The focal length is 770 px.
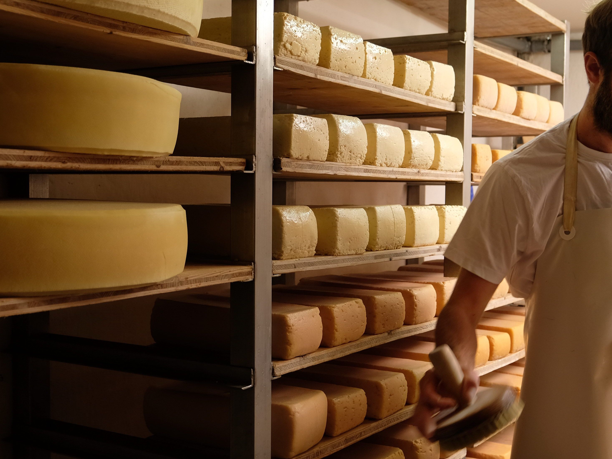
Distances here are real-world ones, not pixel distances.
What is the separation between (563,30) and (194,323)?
2719mm

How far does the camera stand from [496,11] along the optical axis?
3504mm

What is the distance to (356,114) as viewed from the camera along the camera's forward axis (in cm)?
303

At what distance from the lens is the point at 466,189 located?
2.92m

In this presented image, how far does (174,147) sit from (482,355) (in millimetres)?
1717

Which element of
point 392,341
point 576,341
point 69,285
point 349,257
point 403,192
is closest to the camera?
point 69,285

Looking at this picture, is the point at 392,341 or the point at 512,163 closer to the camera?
the point at 512,163

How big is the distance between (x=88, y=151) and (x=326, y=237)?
90 centimetres

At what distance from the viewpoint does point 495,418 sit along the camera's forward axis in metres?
1.31

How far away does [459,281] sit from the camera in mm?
1928

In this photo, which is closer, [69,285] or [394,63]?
[69,285]

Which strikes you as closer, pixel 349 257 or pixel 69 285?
pixel 69 285

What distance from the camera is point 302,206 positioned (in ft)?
6.65

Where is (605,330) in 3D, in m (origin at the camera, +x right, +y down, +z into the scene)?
(0.72, 0.24, 1.80)

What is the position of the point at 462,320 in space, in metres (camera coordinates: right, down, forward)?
(0.38, 0.22, 1.86)

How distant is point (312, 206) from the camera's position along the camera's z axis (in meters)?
2.20

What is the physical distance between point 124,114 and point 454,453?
76.6 inches

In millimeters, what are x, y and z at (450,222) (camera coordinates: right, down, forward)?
(529, -27, 2768)

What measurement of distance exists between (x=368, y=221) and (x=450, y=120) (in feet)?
2.58

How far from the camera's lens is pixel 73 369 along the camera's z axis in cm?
230

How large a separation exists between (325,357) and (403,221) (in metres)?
0.61

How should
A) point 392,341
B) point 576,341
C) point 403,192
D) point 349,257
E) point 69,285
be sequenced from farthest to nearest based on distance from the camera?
point 403,192, point 392,341, point 349,257, point 576,341, point 69,285

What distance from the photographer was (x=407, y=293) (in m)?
2.51
